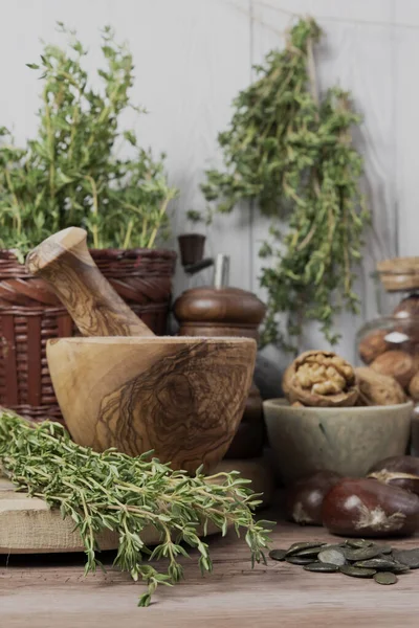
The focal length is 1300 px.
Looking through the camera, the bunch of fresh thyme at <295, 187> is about 92.2 centimetres away.
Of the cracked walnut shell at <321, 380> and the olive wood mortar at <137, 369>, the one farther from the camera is the cracked walnut shell.
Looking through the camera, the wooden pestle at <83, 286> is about 74.3 centimetres away.
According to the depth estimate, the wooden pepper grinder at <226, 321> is 83.9 centimetres from the camera.
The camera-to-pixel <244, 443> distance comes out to 82.2 centimetres.
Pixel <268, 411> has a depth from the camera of 81.5 centimetres.
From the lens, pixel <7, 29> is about 90.8 centimetres away.
